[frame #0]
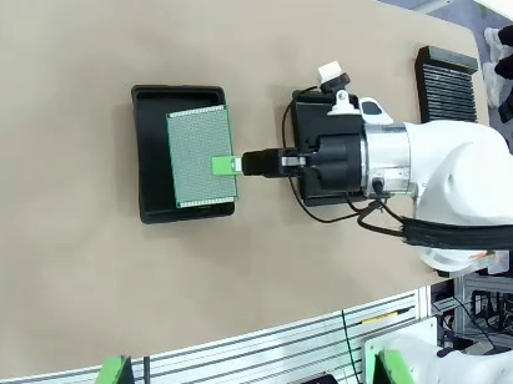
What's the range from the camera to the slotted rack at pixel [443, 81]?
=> ~885 mm
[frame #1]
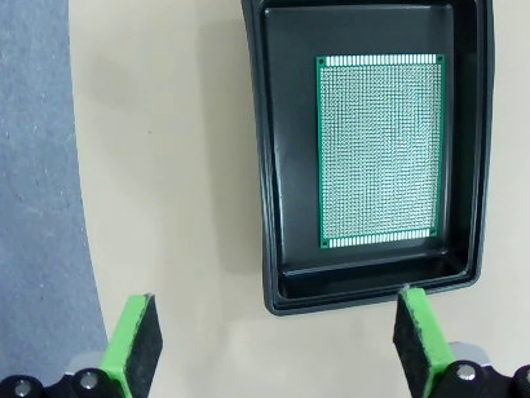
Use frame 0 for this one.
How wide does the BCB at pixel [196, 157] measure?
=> ~77 mm
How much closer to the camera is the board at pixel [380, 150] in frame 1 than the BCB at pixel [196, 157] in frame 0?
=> 273 mm
